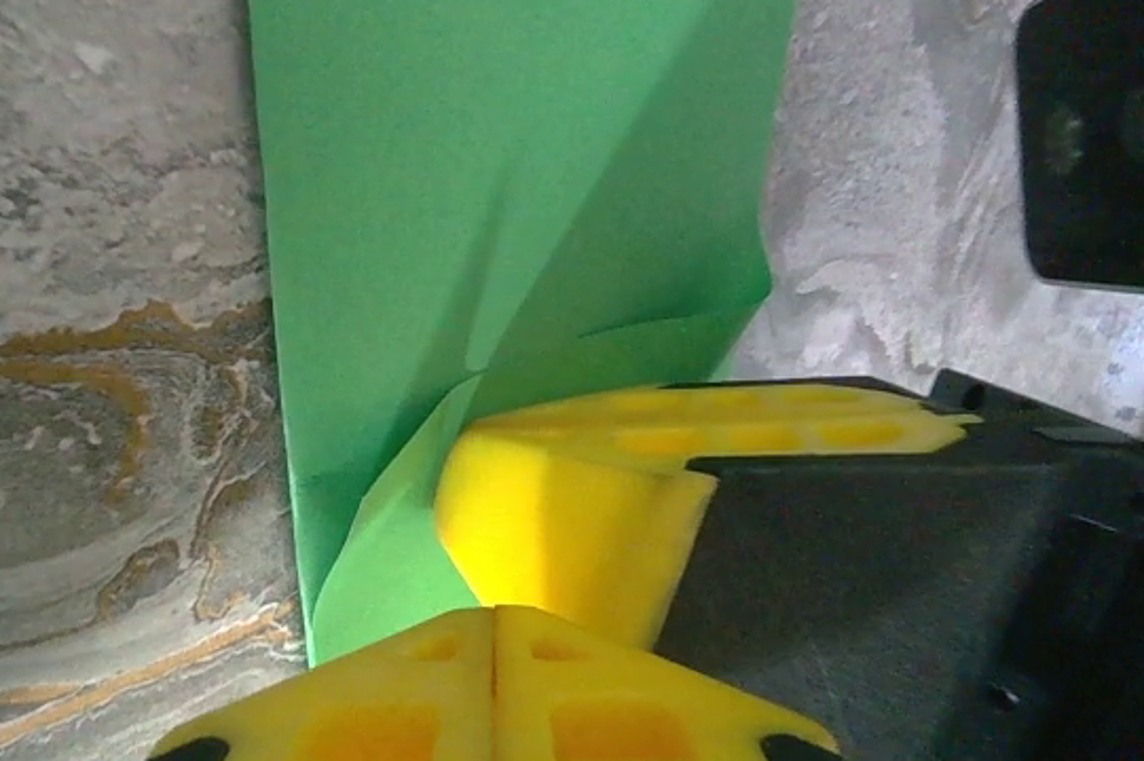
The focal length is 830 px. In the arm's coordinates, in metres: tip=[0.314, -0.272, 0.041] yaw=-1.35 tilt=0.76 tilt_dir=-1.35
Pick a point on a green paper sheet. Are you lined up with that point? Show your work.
Green paper sheet: pixel (521, 34)
Spot straight below the gripper: (357, 546)
Error right in the picture ≈ 0.028 m
Error up in the picture ≈ 0.061 m
Picture right, in the arm's axes = (cos(yaw), sin(yaw)) = (cos(-1.35), sin(-1.35)) = (0.219, -0.976)
Picture up, in the arm's axes = (-sin(yaw), cos(yaw)) = (0.976, 0.219)
Move = error right × picture right + error up × picture up = 0.028 × (0.219, -0.976) + 0.061 × (0.976, 0.219) = (0.066, -0.014) m
Target = tip + move = (0.314, -0.272) + (0.066, -0.014) = (0.380, -0.286) m
Distance to move = √(0.066² + (-0.014)²) = 0.067 m
Lined up (within 0.02 m)? 0.067 ≥ 0.02, so no
